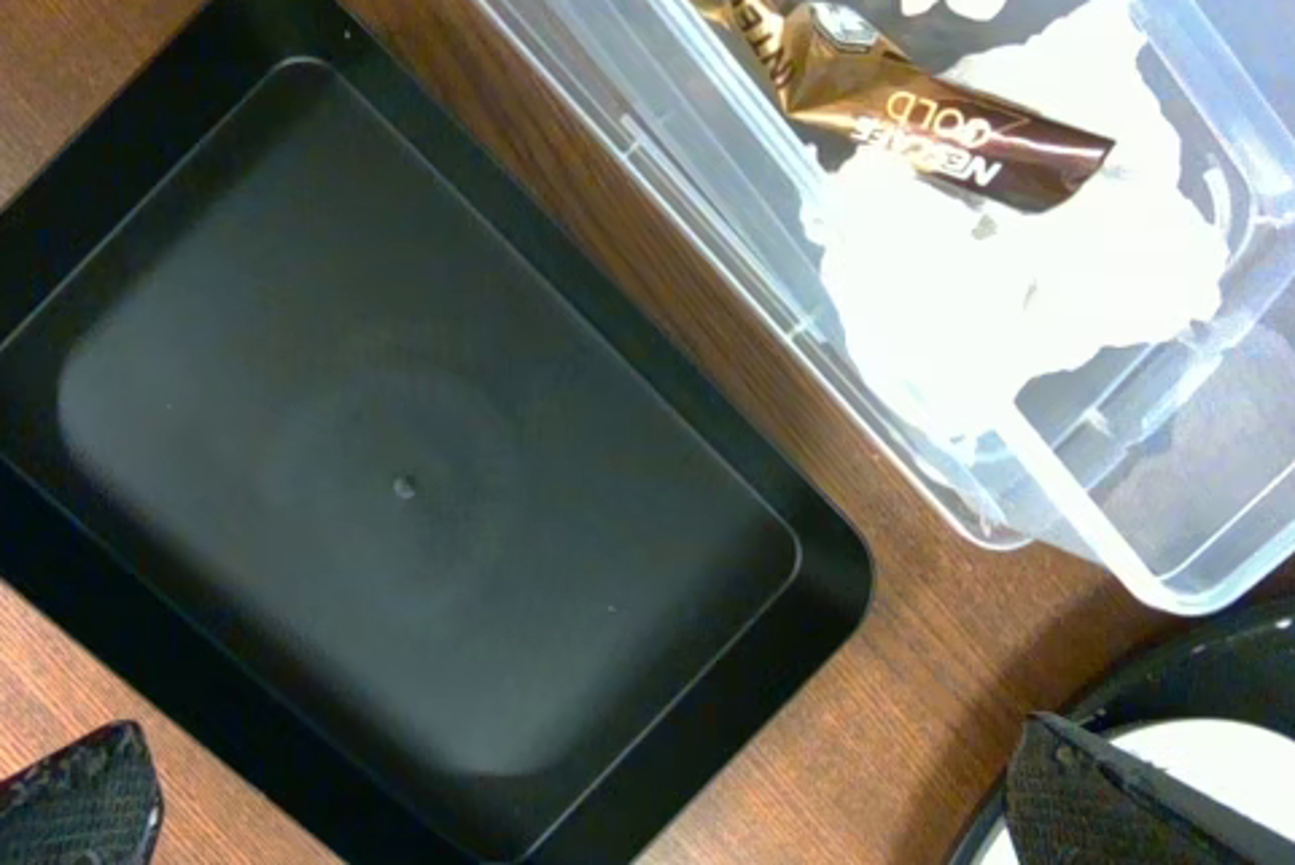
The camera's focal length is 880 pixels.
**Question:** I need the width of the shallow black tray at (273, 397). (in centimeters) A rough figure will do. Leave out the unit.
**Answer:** 19

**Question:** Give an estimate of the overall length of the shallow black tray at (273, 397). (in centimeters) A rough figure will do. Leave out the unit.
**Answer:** 28

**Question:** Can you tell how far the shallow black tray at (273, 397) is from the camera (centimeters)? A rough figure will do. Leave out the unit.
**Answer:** 29

